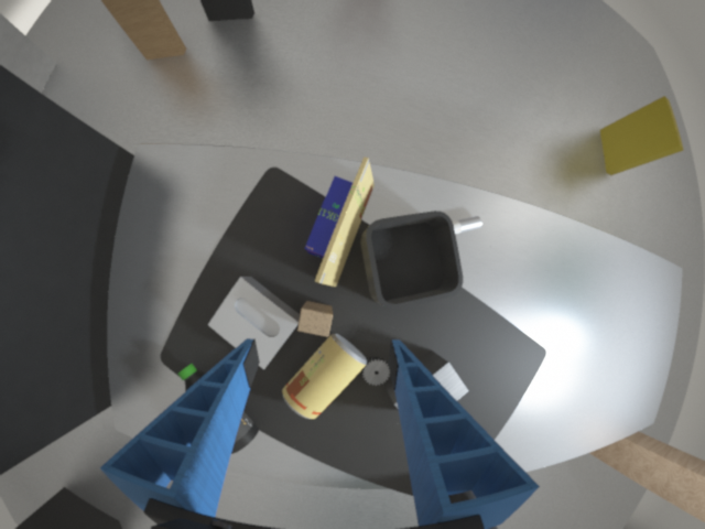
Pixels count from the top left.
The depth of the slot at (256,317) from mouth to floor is 1.0 cm.
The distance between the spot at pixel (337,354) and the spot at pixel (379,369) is 8.8 cm.
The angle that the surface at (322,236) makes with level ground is 0°.
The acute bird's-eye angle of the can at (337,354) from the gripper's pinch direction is 49°.
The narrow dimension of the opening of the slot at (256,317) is 2.4 cm.
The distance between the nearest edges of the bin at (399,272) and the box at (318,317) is 6.2 cm.
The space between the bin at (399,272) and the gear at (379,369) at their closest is 8.3 cm.
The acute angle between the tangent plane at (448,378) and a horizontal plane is 0°.
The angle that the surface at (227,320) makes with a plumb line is 90°.
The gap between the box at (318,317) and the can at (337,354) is 1.1 cm.
